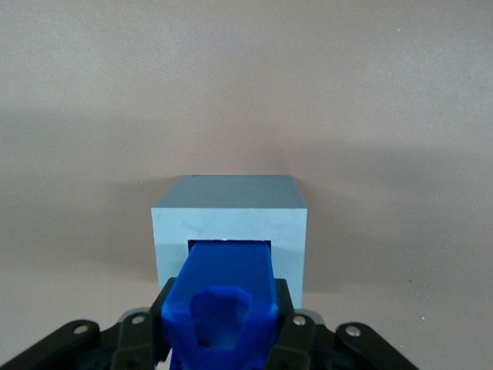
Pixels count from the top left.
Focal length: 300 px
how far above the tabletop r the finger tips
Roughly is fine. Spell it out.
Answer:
Ten centimetres.
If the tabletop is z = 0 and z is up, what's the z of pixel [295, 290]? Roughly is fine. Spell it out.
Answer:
Eight centimetres.
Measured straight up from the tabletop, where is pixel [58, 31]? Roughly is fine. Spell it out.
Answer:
Zero centimetres.
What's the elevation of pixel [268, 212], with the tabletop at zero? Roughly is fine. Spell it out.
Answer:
Eight centimetres.
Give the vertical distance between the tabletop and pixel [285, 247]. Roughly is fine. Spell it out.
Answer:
Eight centimetres.
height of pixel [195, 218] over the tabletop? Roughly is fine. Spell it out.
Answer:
Eight centimetres.
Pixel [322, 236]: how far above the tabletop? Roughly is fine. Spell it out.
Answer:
Zero centimetres.
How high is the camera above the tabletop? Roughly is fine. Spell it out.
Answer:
Twenty-four centimetres.
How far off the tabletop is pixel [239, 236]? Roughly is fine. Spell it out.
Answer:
Eight centimetres.
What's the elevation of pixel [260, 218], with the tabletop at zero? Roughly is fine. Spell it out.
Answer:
Eight centimetres.
